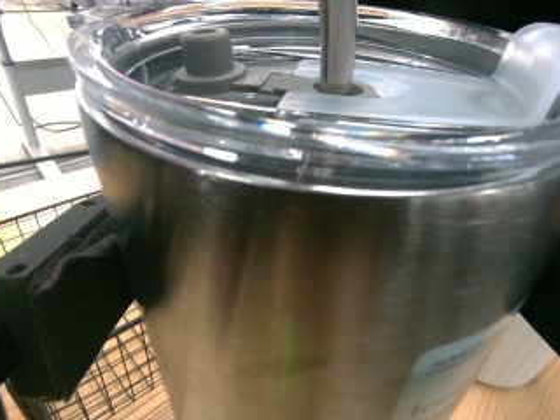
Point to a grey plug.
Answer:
(207, 56)

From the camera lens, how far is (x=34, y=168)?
1634 mm

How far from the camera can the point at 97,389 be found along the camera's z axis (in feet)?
0.855

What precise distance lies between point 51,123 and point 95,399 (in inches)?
83.28

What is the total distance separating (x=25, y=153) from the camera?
1732mm

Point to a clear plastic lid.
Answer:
(431, 95)

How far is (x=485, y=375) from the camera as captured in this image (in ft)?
0.893

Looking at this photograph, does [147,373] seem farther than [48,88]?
No

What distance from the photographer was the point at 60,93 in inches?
92.26

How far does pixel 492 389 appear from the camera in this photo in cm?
27.8

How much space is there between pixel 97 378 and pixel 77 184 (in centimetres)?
27.3

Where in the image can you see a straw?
(338,44)

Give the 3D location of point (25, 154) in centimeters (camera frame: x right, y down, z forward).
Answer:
(-113.6, -24.6, 172.3)

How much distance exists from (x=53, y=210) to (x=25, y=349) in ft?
1.336

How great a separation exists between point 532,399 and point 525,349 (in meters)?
0.058

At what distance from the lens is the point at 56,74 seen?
1.696 metres

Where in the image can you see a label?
(447,375)

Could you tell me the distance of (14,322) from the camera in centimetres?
6.3

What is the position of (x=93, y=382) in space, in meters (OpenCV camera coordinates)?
(-0.128, 0.119, 0.264)
